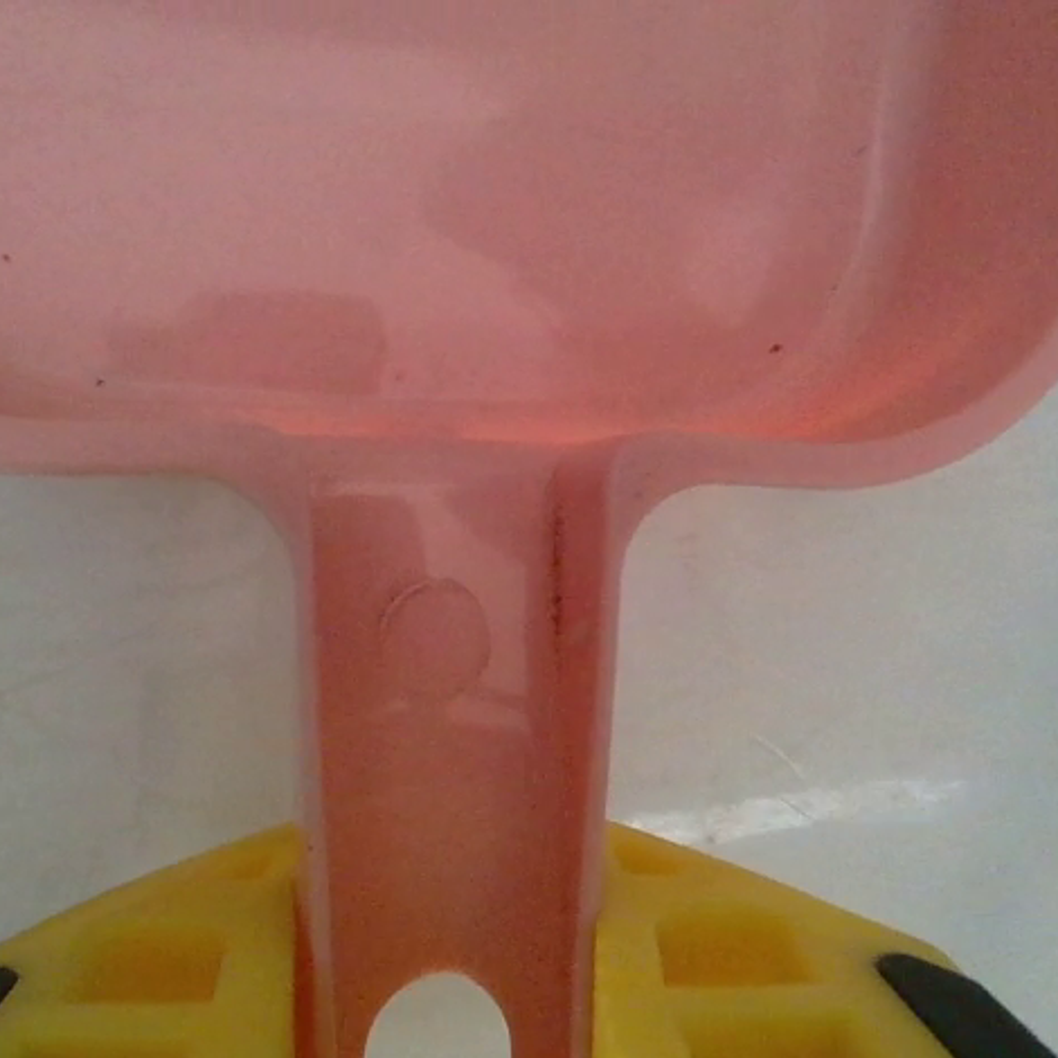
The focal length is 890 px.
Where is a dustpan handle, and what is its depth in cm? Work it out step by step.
Pixel: (467, 572)
Endpoints: (457, 968), (465, 458)
Span in pixels = √((465 − 457)² + (968 − 458)²) = 510 px
Actual span ≈ 4.4 cm
Depth = focal length × actual span / span in pixels = 890 × 4.4 / 510 = 7.7 cm
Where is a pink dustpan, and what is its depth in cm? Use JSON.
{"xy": [471, 282], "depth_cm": 11.0}
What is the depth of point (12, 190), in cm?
10.2
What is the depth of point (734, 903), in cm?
7.3
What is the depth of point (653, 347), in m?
0.113
